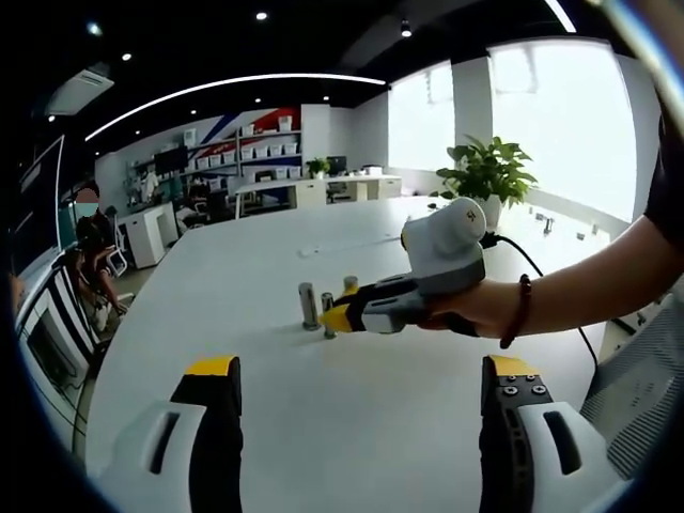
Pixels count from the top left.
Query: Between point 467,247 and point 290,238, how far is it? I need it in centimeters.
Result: 56.4 centimeters
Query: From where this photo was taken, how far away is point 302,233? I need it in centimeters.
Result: 68.9 centimeters
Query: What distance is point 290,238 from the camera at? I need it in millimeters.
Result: 650 millimeters
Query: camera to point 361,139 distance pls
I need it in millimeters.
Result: 5084 millimeters
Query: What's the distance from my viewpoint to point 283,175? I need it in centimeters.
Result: 477.5 centimeters
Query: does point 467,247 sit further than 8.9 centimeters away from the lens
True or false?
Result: True
